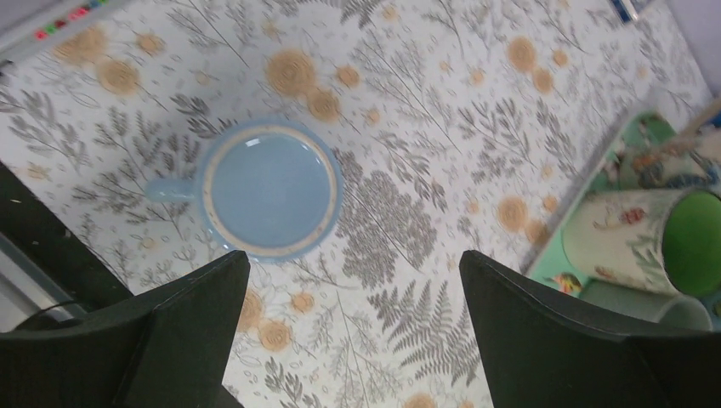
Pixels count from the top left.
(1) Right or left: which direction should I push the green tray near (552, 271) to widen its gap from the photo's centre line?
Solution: right
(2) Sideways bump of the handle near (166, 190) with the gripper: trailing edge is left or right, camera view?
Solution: right
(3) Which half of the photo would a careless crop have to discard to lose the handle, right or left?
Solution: left
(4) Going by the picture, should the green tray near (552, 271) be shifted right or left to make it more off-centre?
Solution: right
